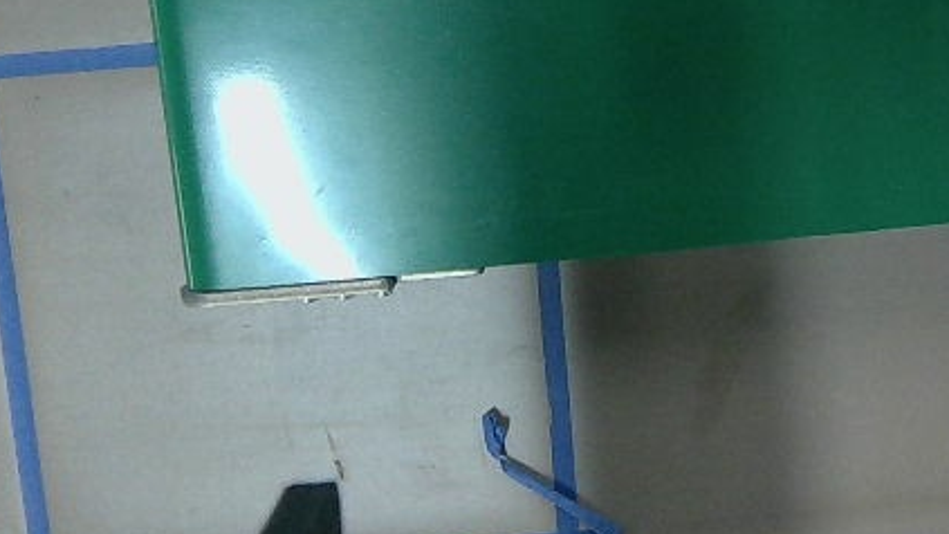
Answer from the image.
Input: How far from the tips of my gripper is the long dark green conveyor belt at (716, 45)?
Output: About 240 mm
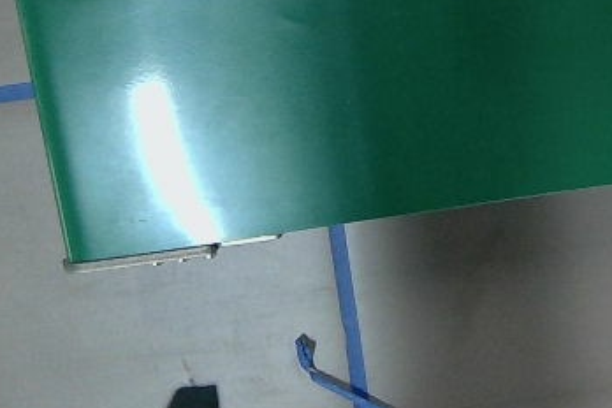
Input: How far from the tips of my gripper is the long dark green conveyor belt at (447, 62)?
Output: About 264 mm
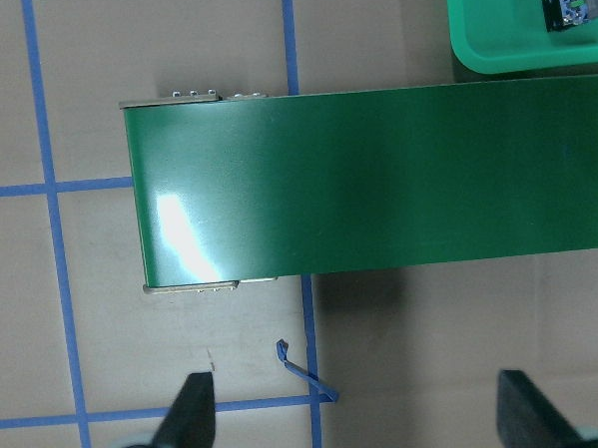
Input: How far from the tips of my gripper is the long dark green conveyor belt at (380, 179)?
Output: About 241 mm
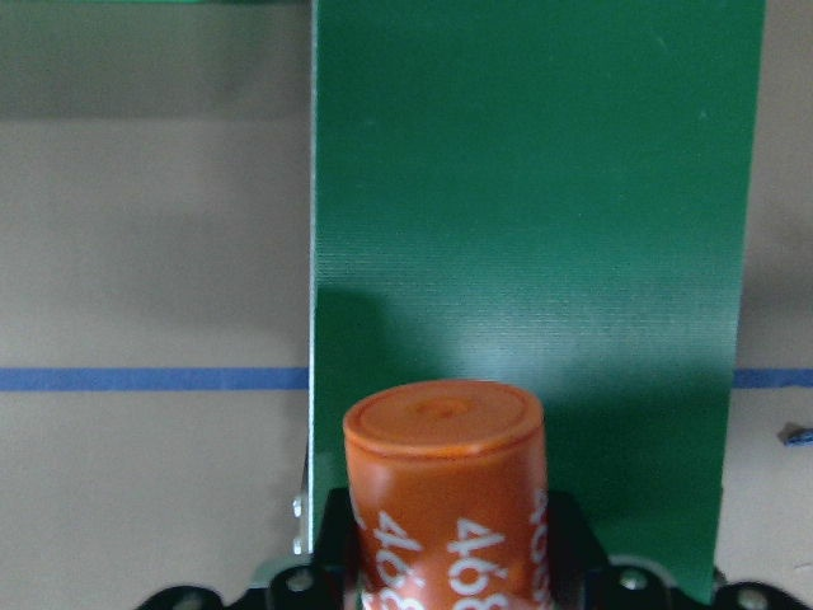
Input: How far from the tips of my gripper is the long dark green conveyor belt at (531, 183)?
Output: About 106 mm
